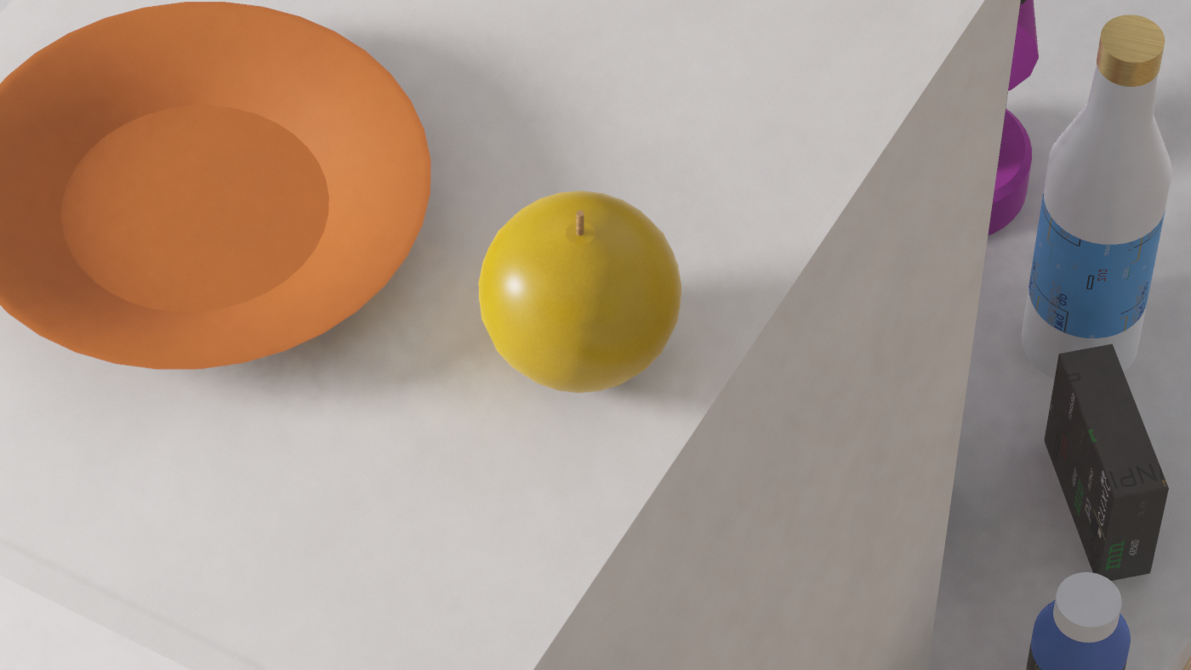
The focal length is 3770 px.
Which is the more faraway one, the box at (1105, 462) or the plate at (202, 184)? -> The box.
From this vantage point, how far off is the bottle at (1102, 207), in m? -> 1.81 m.
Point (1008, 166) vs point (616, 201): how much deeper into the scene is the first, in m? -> 0.72 m.
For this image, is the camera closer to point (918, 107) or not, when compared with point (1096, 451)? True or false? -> True.
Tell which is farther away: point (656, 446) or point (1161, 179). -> Point (1161, 179).
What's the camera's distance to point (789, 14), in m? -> 1.37 m.
